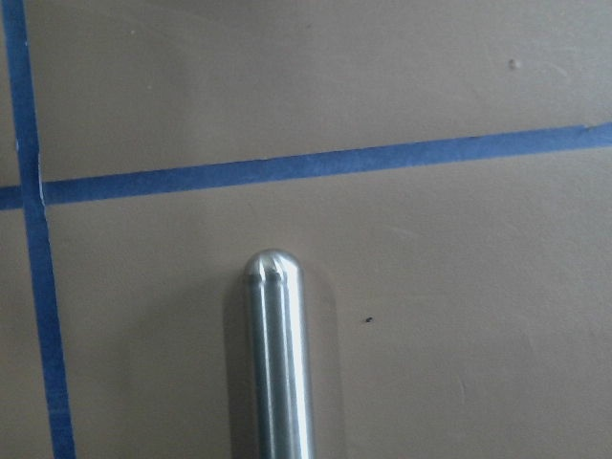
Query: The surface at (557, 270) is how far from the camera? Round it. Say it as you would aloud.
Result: Nineteen centimetres.
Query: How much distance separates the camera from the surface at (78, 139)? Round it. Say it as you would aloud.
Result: Nineteen centimetres.
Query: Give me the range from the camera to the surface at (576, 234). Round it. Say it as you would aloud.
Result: Nineteen centimetres.
